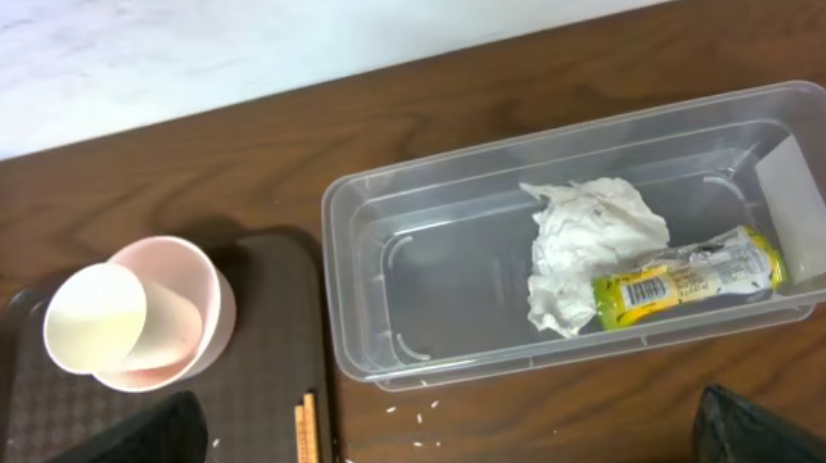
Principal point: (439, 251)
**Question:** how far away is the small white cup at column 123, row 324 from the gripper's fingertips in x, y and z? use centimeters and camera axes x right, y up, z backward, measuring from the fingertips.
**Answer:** (-21.7, -1.5, -24.3)

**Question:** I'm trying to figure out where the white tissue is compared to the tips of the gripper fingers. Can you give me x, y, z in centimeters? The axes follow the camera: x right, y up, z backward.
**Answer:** (11.9, 5.2, -26.8)

